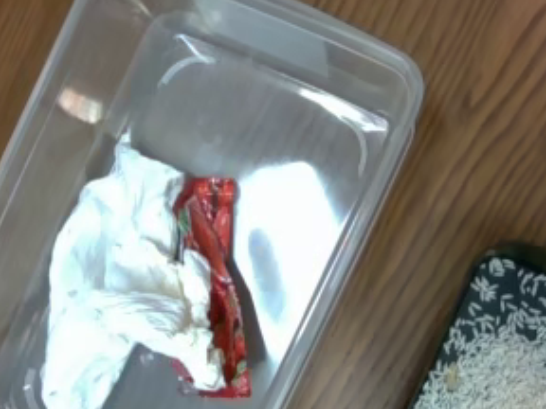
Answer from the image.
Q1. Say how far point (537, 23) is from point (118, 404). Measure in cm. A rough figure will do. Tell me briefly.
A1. It's about 36 cm.

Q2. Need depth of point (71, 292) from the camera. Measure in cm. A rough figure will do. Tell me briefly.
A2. It's roughly 39 cm from the lens.

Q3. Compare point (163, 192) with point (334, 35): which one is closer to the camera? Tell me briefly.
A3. Point (334, 35) is closer.

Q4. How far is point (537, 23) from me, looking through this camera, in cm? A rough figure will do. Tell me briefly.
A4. It's 38 cm away.

